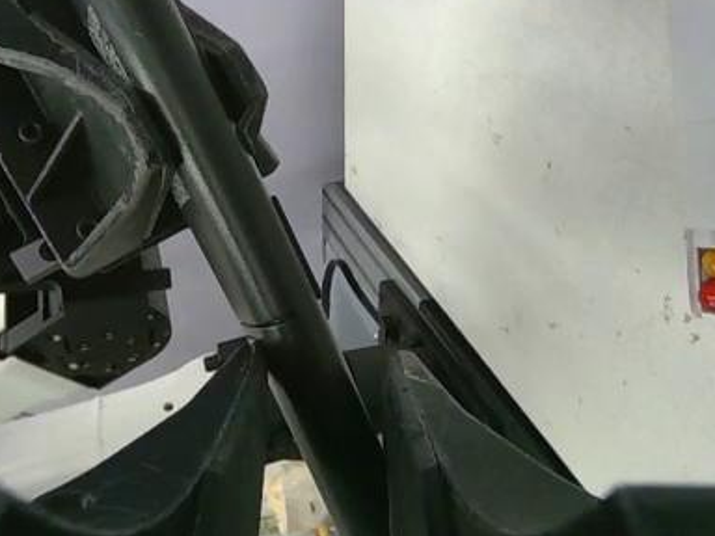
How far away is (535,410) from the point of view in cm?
39.8

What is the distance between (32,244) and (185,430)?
12.7 centimetres

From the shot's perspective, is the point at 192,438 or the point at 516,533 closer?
the point at 516,533

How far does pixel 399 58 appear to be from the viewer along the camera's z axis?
51.8 cm

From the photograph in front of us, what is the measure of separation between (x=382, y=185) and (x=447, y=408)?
0.493m

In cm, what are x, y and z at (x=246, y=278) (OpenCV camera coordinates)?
(-2.0, 0.2, 13.3)

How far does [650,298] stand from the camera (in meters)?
0.292

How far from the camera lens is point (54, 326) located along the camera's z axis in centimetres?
31.2

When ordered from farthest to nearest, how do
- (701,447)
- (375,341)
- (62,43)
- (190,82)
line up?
(375,341) > (701,447) > (62,43) > (190,82)

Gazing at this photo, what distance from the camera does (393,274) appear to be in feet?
1.931

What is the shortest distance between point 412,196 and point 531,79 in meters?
0.186

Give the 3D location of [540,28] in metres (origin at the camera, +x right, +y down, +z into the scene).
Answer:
(0.085, -0.111, 0.342)

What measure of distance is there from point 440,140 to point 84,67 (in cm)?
34.6

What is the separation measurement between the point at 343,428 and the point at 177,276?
65.2 centimetres

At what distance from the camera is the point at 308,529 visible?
94.4cm

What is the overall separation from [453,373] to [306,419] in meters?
0.354

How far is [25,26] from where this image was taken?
168 millimetres

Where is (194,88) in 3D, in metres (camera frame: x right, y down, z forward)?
(-0.029, -0.032, 0.132)

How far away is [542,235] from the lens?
1.197ft

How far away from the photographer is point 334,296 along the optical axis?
77.5 cm

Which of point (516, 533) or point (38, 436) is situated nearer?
point (516, 533)

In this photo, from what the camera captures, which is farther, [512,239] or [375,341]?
[375,341]

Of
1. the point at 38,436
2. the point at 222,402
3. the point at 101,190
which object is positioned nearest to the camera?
the point at 222,402
